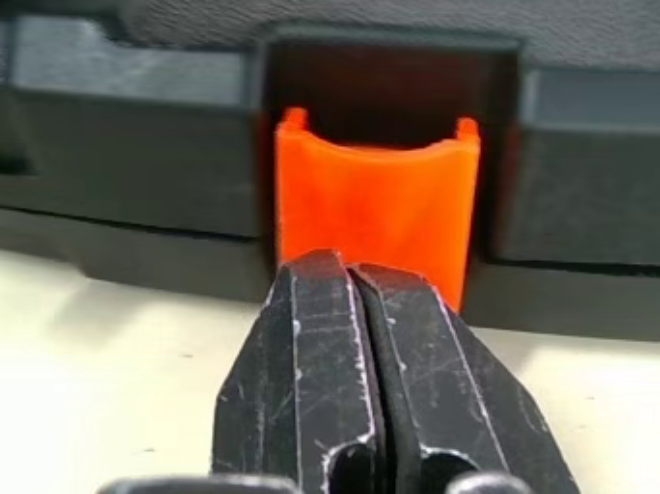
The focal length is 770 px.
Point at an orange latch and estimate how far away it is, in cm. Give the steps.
Pixel: (385, 205)
Endpoints: (276, 203), (471, 214)
Size in the image = √((471 − 276)² + (214 − 203)²) = 195 px
Real size ≈ 2.8 cm
Depth = focal length × real size / size in the image = 770 × 2.8 / 195 = 11.1 cm
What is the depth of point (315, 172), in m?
0.107
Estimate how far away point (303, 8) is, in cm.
11.1
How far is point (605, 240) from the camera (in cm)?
11.4
